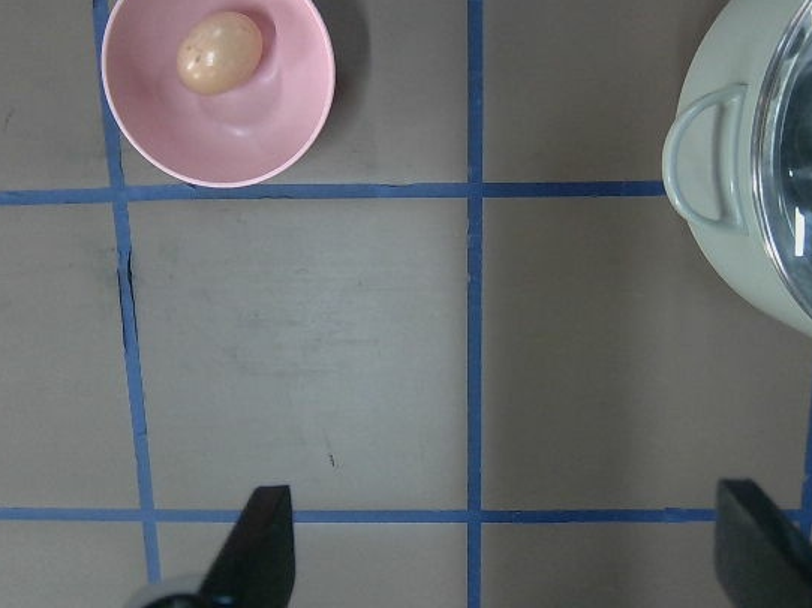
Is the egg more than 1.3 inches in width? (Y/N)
Y

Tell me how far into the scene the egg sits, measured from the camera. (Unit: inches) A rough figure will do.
about 17 inches

